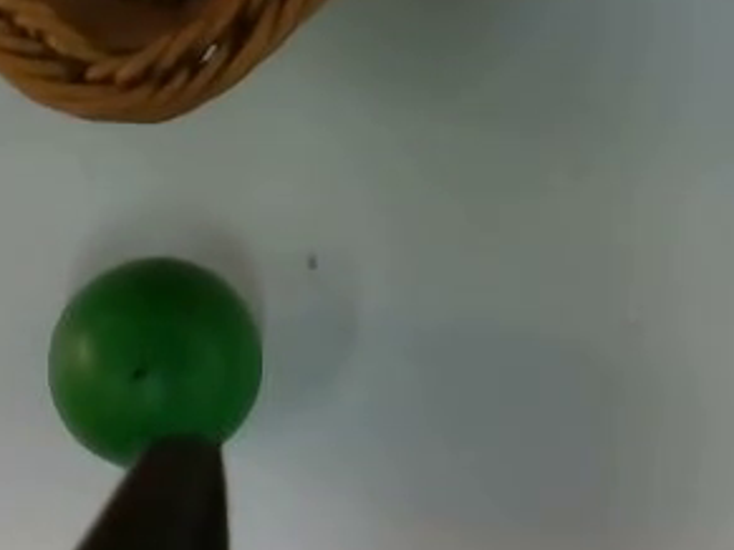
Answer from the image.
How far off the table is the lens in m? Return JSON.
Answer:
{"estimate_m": 0.343}
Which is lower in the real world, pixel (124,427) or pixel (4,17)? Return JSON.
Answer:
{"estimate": "pixel (124,427)"}
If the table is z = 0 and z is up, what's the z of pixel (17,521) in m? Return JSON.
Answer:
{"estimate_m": 0.000}
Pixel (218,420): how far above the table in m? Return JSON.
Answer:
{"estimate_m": 0.033}
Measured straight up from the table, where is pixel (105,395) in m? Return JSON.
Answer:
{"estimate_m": 0.039}
